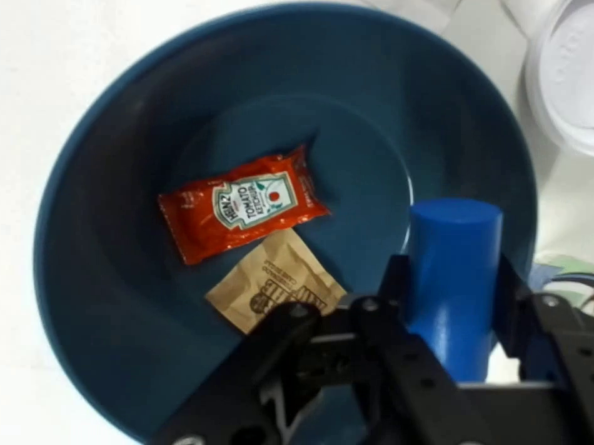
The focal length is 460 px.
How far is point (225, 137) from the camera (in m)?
0.19
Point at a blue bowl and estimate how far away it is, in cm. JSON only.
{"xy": [310, 51], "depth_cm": 17.3}
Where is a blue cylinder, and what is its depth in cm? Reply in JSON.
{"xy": [456, 263], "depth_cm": 14.7}
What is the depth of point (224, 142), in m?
0.19
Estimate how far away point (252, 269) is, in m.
0.21
